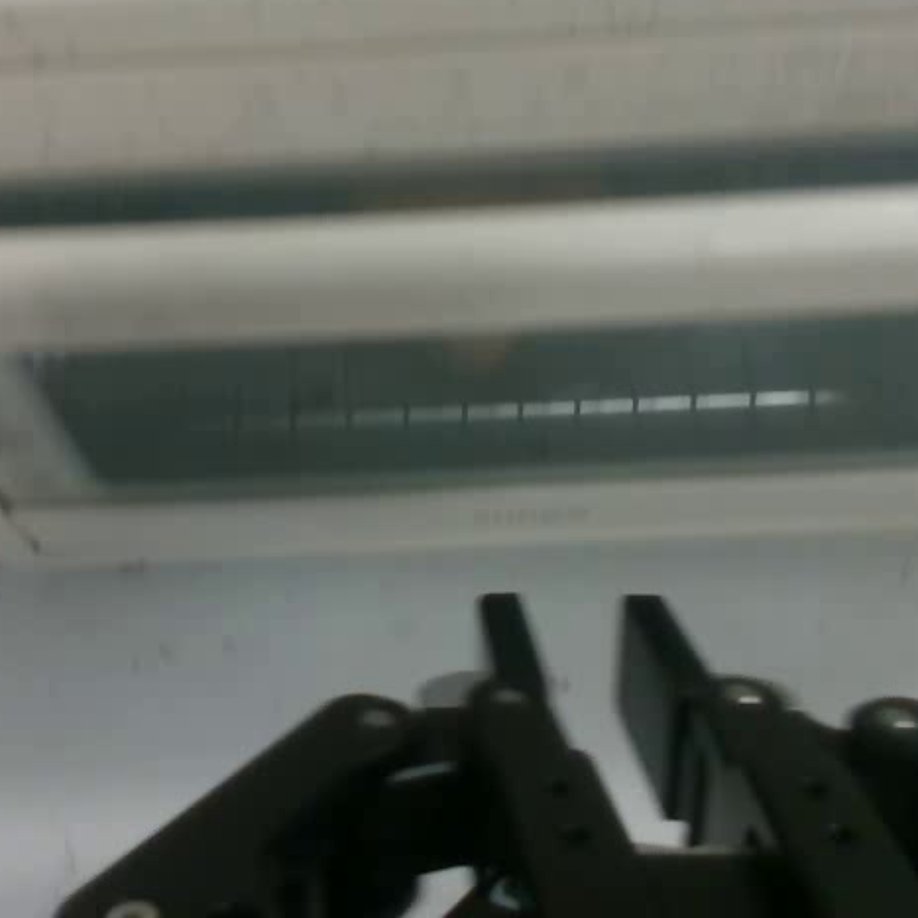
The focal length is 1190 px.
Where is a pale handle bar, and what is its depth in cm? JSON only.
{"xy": [400, 278], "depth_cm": 23.5}
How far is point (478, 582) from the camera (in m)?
0.51
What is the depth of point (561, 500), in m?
0.50
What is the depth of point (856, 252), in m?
0.23
